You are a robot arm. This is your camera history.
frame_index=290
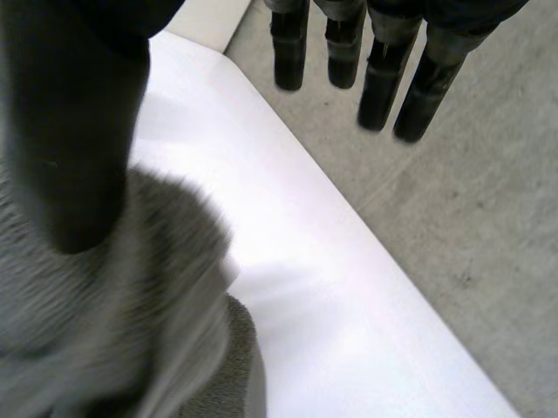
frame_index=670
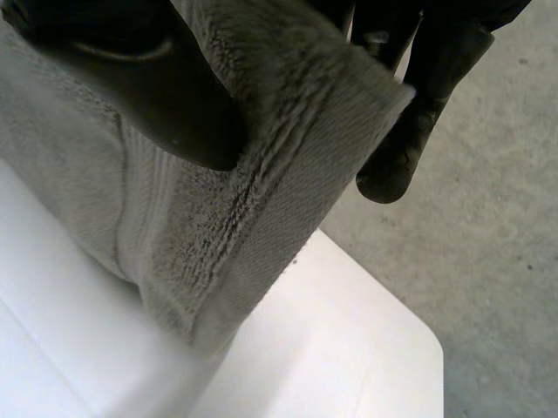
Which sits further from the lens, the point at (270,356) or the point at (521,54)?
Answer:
the point at (521,54)
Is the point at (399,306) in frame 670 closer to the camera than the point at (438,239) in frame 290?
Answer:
no
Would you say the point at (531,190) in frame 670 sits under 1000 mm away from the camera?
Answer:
yes
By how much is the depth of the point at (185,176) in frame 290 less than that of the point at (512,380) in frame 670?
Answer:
149 mm
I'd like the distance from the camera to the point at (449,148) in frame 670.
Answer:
approximately 599 mm
